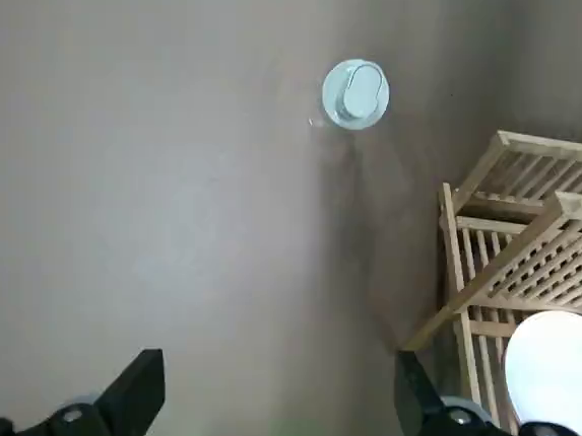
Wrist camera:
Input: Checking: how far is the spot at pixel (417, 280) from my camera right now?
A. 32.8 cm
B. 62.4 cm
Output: B
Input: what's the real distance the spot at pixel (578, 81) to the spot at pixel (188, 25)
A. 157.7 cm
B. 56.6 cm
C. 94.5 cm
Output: B
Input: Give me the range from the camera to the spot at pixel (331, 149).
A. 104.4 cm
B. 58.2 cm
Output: B
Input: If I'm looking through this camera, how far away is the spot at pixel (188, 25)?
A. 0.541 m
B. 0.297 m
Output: A
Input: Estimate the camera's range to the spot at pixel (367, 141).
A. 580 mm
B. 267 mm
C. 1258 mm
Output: A
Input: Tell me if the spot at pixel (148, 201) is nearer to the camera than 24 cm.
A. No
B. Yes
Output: A
